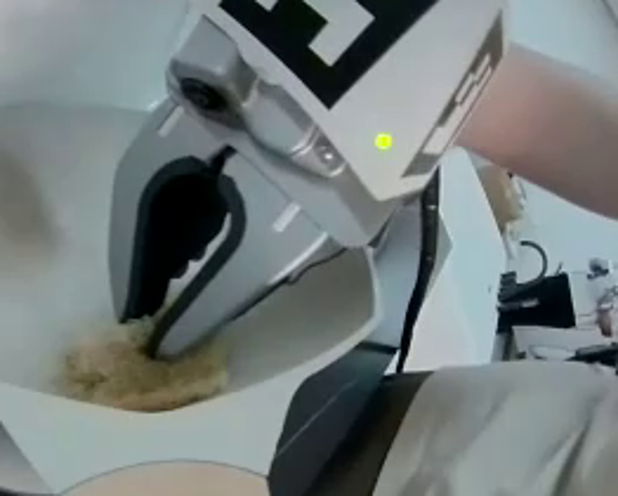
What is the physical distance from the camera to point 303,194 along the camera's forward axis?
0.448 ft

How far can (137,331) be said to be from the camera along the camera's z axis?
0.534 ft

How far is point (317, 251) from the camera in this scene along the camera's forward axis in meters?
0.14

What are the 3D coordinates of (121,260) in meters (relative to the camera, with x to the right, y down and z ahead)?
(-0.087, 0.003, 0.157)

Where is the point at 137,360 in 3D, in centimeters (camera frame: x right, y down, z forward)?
(-8.3, 5.4, 15.7)

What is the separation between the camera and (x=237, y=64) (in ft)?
0.39

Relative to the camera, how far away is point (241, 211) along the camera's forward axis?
0.14 m

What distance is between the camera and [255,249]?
0.14 meters

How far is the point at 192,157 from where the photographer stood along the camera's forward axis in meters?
0.14

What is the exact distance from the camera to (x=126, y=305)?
0.16m

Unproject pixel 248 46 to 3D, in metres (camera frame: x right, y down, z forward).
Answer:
(-0.014, -0.063, 0.111)

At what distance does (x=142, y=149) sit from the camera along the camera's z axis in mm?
150
